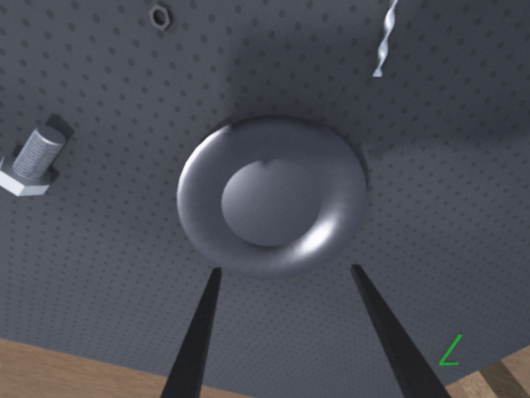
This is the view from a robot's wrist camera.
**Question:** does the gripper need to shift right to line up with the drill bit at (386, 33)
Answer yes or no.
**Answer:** Yes.

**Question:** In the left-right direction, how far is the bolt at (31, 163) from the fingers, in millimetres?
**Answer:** Left 160mm.

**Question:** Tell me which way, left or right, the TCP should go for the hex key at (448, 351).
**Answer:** Right.

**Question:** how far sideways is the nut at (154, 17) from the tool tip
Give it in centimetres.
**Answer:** Left 6.9cm.

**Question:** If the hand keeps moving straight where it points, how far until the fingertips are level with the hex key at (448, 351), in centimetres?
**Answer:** 9.2cm.

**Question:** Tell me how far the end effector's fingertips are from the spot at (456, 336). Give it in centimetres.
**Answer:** 32.4cm.

